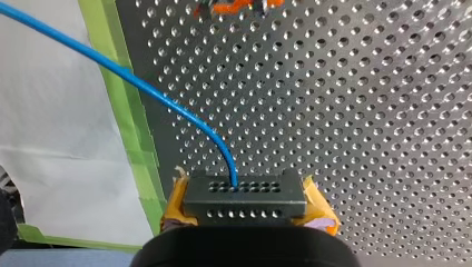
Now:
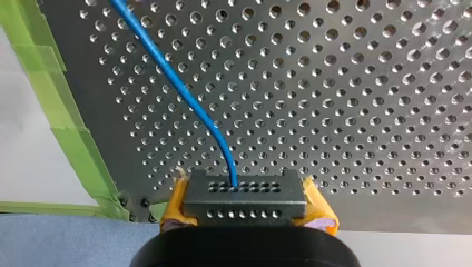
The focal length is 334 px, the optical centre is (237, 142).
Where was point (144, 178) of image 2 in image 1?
hidden
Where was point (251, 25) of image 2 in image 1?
[285, 150]
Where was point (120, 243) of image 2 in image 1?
out of view
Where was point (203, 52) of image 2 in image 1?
[252, 162]
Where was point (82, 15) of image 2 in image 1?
[177, 137]
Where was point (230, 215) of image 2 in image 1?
moved
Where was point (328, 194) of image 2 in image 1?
hidden
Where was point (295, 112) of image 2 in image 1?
hidden
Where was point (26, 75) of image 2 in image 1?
[130, 166]
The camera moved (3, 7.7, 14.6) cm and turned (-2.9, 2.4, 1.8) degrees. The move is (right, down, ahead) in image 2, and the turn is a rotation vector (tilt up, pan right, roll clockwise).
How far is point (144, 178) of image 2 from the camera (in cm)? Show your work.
Same point in image 1: hidden, so can't triangulate
Estimated depth ≈ 38.6 cm
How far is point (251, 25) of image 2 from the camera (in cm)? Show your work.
Same point in image 1: (285, 150)
Lens distortion: small
Corrected for the turn = (285, 150) rotated by (2.9, -2.4, -1.8) degrees = (271, 132)
Disparity in y = 132 - 25 = 107 px
Pixels from centre = 132 - 142 = -10 px
Depth = (focal length · move down - pixels from centre · move ahead) / disparity = (334 · 7.7 - (-10) · 14.6) / 107 = (2571.8 - (-146)) / 107 = 2717.8 / 107 = 25.4 cm
